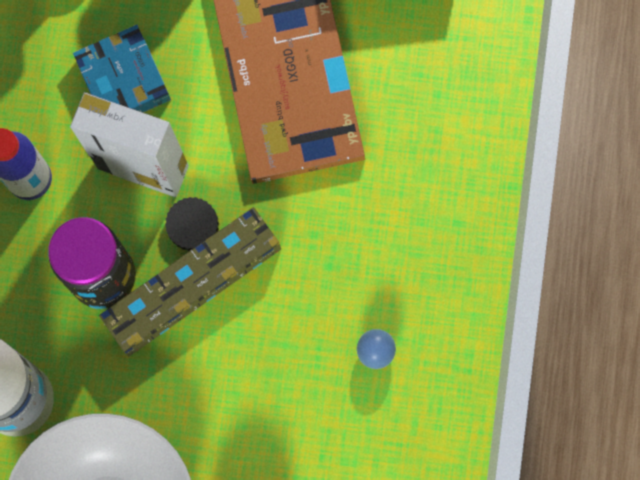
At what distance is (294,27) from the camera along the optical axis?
81.77 inches

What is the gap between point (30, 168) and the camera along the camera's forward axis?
1.98 metres

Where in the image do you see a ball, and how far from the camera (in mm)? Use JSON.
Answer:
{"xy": [376, 349], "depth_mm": 1984}

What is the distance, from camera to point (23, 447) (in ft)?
6.63

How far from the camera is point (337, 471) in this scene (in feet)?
6.56

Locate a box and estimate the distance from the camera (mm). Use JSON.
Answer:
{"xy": [123, 71], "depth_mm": 2067}

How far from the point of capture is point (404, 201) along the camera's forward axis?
205.4cm

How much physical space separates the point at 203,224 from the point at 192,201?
0.089 ft

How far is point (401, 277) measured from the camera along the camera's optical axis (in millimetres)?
2038

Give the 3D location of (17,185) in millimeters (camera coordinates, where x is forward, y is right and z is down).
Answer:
(2007, -306, -55)

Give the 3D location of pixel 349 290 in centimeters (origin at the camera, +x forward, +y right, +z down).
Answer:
(203.8, 3.0, 5.2)

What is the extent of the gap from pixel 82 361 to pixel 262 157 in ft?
0.92

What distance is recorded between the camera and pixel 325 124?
205.4 centimetres

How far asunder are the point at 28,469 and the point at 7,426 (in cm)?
5.7

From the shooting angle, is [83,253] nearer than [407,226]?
Yes

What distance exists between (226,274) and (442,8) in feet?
1.21

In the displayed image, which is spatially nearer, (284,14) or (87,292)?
(87,292)

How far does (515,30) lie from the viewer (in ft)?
6.85
